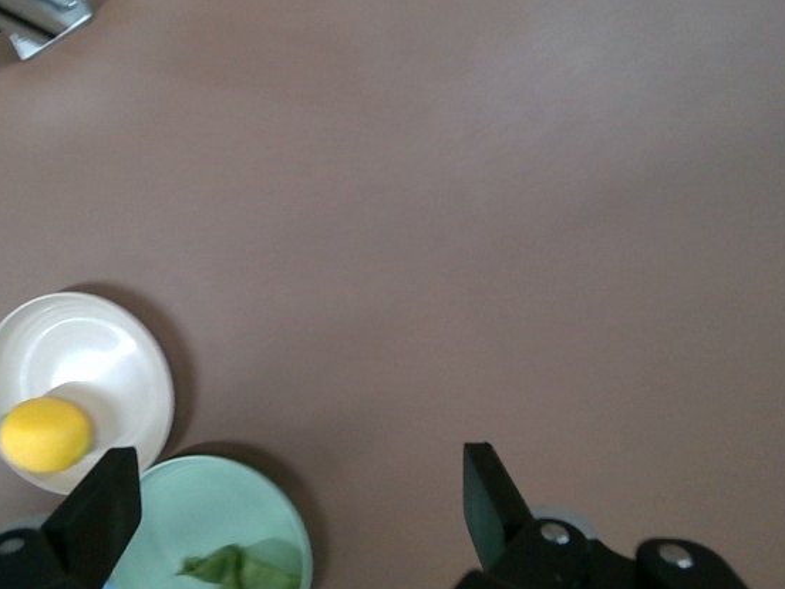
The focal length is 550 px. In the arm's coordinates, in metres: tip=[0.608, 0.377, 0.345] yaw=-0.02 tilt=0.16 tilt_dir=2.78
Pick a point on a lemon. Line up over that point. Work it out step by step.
Lemon: pixel (46, 433)
Where the gripper would land: (383, 293)
Offset right in the image ≈ -0.289 m
Offset up in the image ≈ -0.117 m
Image right, in the arm's axes = (cos(yaw), sin(yaw)) = (cos(-0.02), sin(-0.02)) = (1.000, -0.020)
Image up, in the arm's axes = (-sin(yaw), cos(yaw)) = (0.020, 1.000)
Move = offset right × image right + offset up × image up = -0.289 × (1.000, -0.020) + (-0.117) × (0.020, 1.000) = (-0.291, -0.111) m
Goal = tip + move = (0.608, 0.377) + (-0.291, -0.111) = (0.317, 0.266) m
Length of the move = √((-0.291)² + (-0.111)²) = 0.311 m
Already lined up (within 0.02 m)? 0.311 ≥ 0.02, so no
